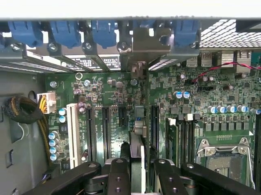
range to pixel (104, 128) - 206 mm
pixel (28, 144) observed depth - 173 mm
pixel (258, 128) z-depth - 216 mm
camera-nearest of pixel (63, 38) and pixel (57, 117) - pixel (63, 38)
